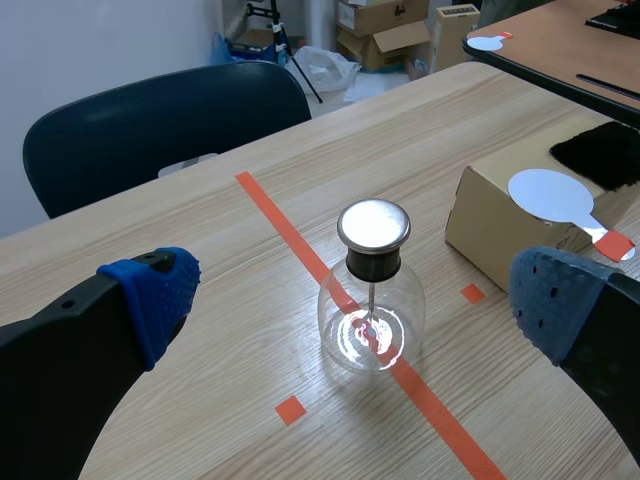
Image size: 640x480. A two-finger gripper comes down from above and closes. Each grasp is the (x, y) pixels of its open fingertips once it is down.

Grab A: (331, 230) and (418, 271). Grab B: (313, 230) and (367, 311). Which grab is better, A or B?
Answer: A

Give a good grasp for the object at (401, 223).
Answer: [[323, 248], [421, 255]]

